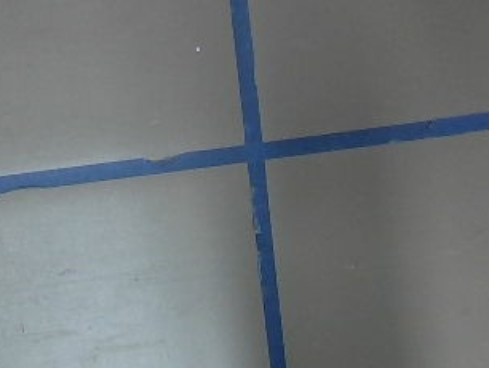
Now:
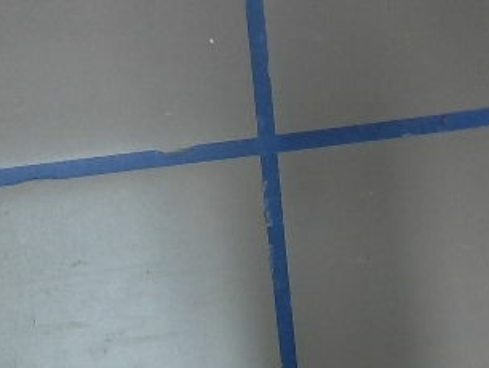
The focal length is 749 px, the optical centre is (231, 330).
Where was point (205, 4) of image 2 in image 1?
[191, 12]
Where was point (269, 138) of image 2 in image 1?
[256, 145]
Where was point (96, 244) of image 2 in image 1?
[85, 252]
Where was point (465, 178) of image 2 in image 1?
[452, 184]
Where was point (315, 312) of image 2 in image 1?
[304, 319]
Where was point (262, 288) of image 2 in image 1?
[251, 295]
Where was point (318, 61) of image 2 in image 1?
[304, 69]
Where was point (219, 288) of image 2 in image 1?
[208, 295]
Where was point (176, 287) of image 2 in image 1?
[165, 294]
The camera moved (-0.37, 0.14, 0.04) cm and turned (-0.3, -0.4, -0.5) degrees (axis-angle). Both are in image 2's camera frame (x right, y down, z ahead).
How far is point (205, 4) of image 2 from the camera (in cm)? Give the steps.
Match in image 1: (191, 12)
Lens distortion: small
Corrected for the turn = (191, 12) rotated by (0.3, 0.4, 0.5) degrees = (199, 7)
Disparity in x = 199 - 205 = -6 px, too small to triangulate
Depth by eye ~ 40.9 cm
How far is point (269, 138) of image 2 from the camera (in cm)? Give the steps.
Match in image 1: (256, 145)
Lens distortion: small
Corrected for the turn = (256, 145) rotated by (0.3, 0.4, 0.5) degrees = (263, 141)
Disparity in x = 263 - 269 = -6 px, too small to triangulate
Depth by eye ~ 42.8 cm
